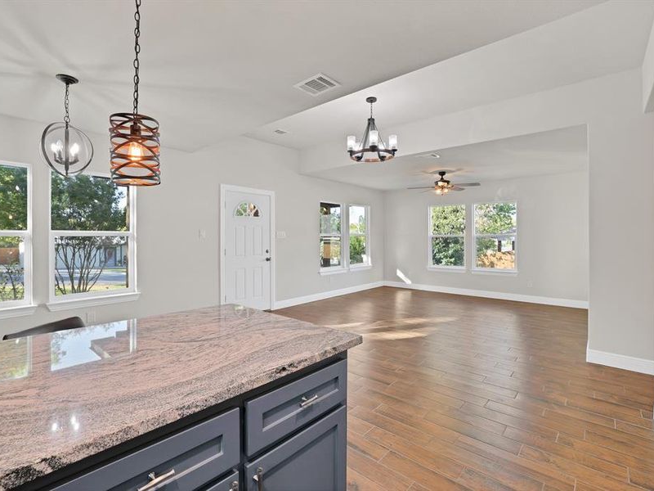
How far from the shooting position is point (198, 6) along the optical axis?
1.88 metres

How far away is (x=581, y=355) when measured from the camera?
12.4 feet

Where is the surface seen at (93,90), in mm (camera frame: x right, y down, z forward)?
(-1942, -1287, 2824)

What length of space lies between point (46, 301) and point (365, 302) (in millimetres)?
4977

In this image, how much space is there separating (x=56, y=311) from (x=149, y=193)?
1.69 m

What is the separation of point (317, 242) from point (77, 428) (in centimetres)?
621

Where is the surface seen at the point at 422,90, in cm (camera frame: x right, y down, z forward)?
(105, -172, 386)

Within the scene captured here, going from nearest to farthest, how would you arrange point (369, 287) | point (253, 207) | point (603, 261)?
1. point (603, 261)
2. point (253, 207)
3. point (369, 287)

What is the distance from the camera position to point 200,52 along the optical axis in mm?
2314

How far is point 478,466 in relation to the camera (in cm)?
201

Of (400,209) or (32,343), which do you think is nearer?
(32,343)

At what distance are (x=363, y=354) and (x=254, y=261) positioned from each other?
2.68 metres

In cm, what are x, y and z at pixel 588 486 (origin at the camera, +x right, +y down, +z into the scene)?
(137, 127, 185)

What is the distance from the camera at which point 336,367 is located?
137 centimetres

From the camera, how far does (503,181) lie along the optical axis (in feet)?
23.2

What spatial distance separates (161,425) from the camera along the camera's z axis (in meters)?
0.83

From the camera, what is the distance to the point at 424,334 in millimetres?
4645

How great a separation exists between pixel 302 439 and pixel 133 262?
12.8 ft

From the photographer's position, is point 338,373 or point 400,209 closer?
point 338,373

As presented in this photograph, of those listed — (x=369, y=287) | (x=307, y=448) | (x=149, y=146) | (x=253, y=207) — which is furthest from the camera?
(x=369, y=287)

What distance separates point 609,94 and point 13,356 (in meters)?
4.95

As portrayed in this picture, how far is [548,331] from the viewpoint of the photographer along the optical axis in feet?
15.7

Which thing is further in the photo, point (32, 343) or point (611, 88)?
point (611, 88)
